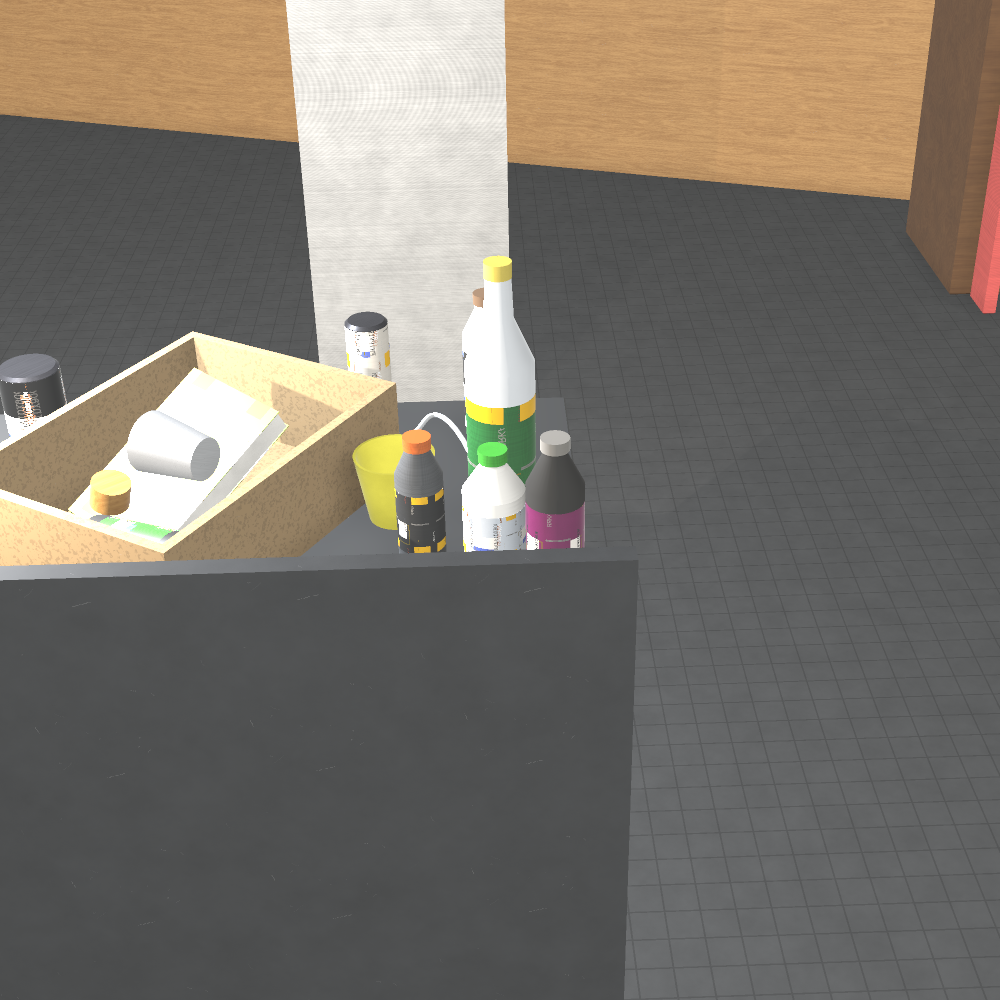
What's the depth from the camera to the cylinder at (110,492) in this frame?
The cylinder at (110,492) sits about 5.1 feet away.
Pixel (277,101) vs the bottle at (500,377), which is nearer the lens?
It's the bottle at (500,377).
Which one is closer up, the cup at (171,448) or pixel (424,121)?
It looks like the cup at (171,448) is nearer.
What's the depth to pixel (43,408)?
I'd say 5.9 feet.
